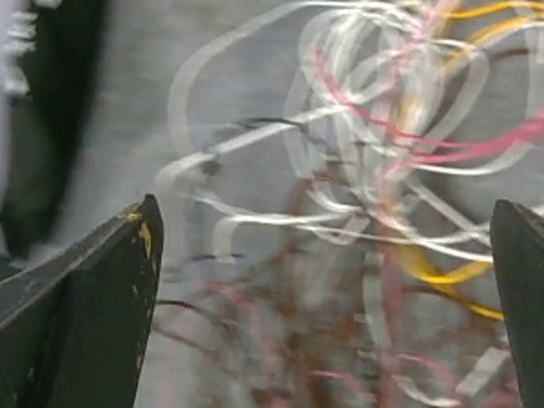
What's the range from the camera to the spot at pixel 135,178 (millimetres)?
527mm
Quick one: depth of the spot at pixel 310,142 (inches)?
13.2in
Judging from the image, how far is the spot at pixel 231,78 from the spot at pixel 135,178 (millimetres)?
144mm
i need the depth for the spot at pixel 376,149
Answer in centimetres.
28.7cm
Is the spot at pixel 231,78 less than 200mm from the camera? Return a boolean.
False
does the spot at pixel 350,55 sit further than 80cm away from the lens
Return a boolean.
False
